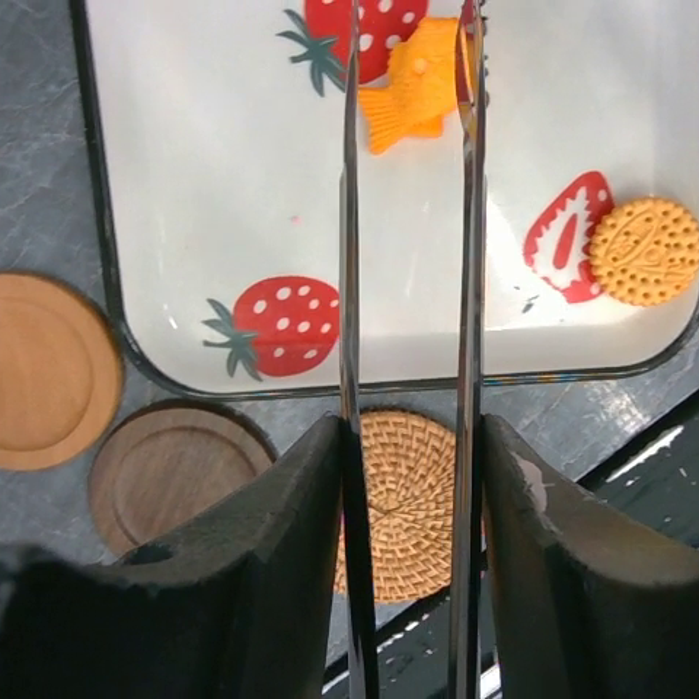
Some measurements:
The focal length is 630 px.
Of the dark wooden coaster at (184, 455) and the woven coaster at (407, 440), which one is farther from the gripper's fingertips? Answer: The dark wooden coaster.
Tell me whether the dark wooden coaster at (184, 455) is left or right of the orange fish-shaped cake at (407, 108) in the image. Answer: Left.
which way from the orange cookie at (647, 246) are the jaws in the image, right or left? Answer: Left.
For the orange fish-shaped cake at (407, 108) to reach the orange cookie at (647, 246), which vertical direction in the image does it need to move? Answer: Down.
